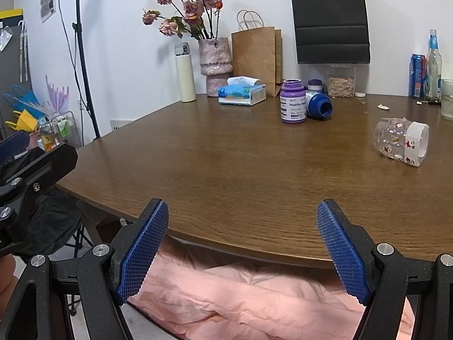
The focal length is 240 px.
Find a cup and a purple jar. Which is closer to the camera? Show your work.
Cup: pixel (401, 141), depth ≈ 32.0 cm
Purple jar: pixel (293, 102), depth ≈ 54.8 cm
Depths: 32.0 < 54.8
Closer to the camera: cup
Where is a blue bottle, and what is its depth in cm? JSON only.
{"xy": [318, 105], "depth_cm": 54.6}
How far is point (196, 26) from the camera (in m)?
0.848
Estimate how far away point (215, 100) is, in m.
0.896
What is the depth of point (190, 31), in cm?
88.8
